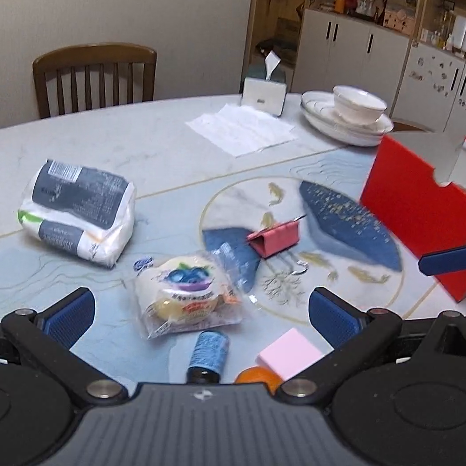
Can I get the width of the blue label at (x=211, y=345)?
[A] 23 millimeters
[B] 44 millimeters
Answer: [A]
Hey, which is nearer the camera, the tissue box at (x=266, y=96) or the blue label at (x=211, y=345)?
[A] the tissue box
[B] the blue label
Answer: [B]
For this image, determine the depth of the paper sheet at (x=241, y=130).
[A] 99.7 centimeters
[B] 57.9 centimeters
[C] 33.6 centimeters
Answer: [B]
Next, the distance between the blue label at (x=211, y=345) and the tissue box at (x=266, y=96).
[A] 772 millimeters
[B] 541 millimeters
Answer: [B]
